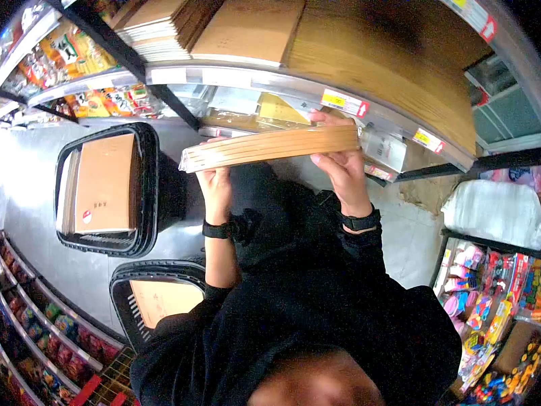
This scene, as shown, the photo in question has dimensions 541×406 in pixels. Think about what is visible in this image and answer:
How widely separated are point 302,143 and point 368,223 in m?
0.18

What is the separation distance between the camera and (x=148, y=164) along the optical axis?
482mm

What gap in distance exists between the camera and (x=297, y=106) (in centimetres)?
67.5

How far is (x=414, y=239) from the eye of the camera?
101.6 cm

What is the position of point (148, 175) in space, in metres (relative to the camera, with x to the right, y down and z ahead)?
(-0.321, -0.078, 0.485)

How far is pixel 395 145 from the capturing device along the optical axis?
77.2cm

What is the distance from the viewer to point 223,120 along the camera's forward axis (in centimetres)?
78.2

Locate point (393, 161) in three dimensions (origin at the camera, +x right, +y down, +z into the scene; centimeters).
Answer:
(53.1, -18.5, 77.9)

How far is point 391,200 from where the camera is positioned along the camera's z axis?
947 millimetres

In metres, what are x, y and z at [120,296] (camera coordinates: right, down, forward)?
(-0.512, 0.312, 0.521)

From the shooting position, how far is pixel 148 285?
0.52 m

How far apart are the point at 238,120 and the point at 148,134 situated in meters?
0.39

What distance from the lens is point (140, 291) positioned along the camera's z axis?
52.5 cm

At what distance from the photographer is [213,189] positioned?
1.002 ft

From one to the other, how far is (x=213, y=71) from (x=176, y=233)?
78.8 cm

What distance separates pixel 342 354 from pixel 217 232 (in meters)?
0.44

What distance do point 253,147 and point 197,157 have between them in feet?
0.20
